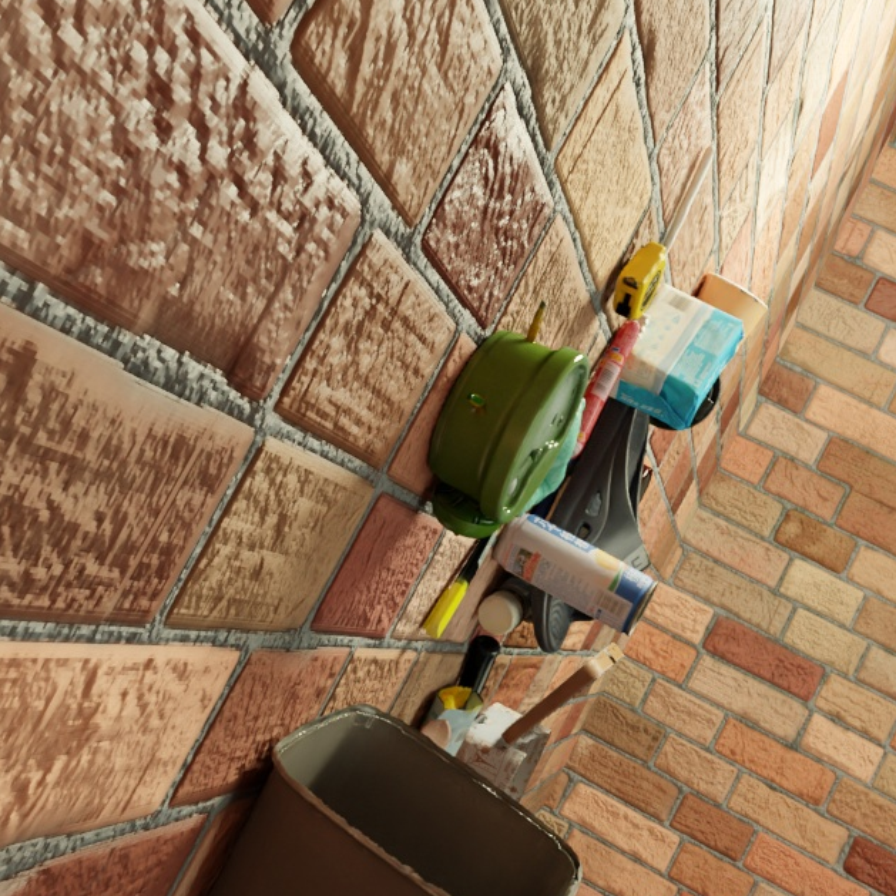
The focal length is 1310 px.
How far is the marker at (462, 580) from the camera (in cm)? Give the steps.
Edge pixels: (489, 536), (428, 636)
Physical size across the line of sight ≈ 9.1 cm
Apparent size = √((489 − 428)² + (636 − 536)²) = 117 px
Distance from the camera = focal length × physical size / apparent size = 1310 × 9.1 / 117 = 101.9 cm
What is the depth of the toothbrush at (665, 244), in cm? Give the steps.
Edge pixels: (709, 149), (628, 318)
Physical size across the line of sight ≈ 16.3 cm
Apparent size = √((709 − 628)² + (318 − 149)²) = 187 px
Distance from the camera = focal length × physical size / apparent size = 1310 × 16.3 / 187 = 114.2 cm
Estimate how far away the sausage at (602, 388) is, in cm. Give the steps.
Edge pixels: (635, 318), (571, 456)
Physical size across the line of sight ≈ 13.0 cm
Apparent size = √((635 − 571)² + (456 − 318)²) = 152 px
Distance from the camera = focal length × physical size / apparent size = 1310 × 13.0 / 152 = 112.0 cm
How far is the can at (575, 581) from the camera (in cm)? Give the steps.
Edge pixels: (500, 533), (645, 610)
Physical size across the line of sight ≈ 13.9 cm
Apparent size = √((645 − 500)² + (610 − 533)²) = 164 px
Distance from the camera = focal length × physical size / apparent size = 1310 × 13.9 / 164 = 111.0 cm
